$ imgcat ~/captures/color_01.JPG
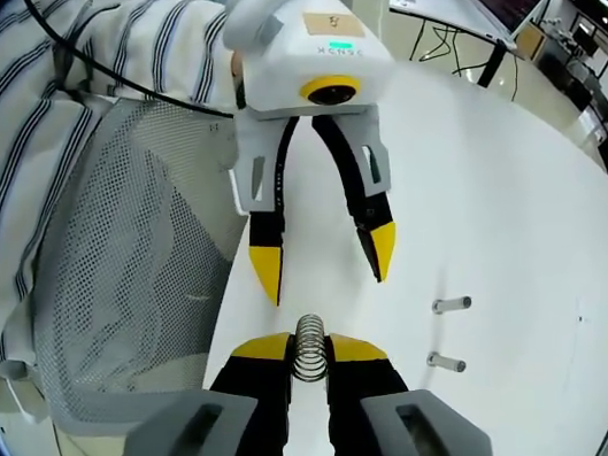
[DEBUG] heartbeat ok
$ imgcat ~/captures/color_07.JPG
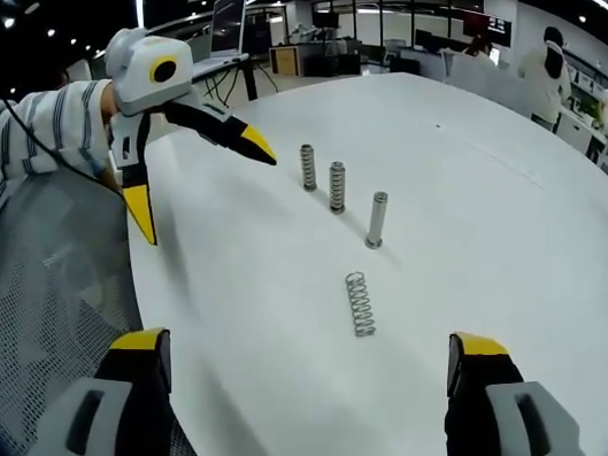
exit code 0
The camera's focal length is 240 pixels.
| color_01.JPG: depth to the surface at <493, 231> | 256 millimeters |
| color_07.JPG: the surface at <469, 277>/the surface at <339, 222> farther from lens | the surface at <339, 222> |
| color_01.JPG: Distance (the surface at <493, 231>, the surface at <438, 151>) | 140 millimeters |
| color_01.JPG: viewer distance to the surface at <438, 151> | 304 millimeters |
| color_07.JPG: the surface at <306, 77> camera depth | 4137 millimeters |
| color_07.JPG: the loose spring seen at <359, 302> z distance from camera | 188 millimeters |
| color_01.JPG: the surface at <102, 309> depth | 156 millimeters |
